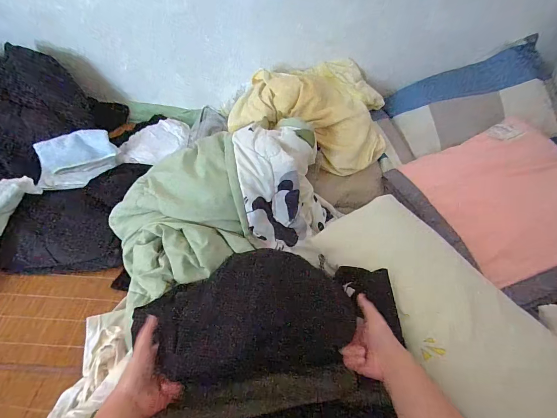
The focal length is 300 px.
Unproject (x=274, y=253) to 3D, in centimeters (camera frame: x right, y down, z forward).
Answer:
(-0.8, 8.1, 54.3)

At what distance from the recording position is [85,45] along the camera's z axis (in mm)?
924

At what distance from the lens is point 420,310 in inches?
19.71

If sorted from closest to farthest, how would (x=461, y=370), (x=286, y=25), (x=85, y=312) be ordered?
(x=461, y=370)
(x=85, y=312)
(x=286, y=25)

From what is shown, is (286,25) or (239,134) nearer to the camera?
(239,134)

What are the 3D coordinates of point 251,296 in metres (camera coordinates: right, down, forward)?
(-0.048, 0.151, 0.515)

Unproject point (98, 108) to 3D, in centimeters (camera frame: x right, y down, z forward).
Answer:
(-62.1, -34.8, 102.5)

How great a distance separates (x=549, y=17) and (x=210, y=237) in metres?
1.074

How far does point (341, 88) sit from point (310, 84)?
104 mm

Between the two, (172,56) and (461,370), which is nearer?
(461,370)

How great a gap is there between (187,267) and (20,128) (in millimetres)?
761

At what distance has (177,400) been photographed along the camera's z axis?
39.7cm

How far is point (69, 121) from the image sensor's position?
3.224 ft

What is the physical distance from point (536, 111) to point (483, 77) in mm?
210

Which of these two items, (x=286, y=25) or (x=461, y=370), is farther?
(x=286, y=25)

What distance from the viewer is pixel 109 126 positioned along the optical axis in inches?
41.37

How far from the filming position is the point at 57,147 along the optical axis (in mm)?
813

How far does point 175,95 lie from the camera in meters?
1.069

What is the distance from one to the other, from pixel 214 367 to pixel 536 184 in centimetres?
78.9

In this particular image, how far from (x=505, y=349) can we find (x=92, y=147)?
40.78 inches

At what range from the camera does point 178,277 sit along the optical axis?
58.7 centimetres

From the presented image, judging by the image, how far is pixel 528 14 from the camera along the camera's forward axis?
83.7 cm

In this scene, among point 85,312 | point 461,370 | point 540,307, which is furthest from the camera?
point 85,312
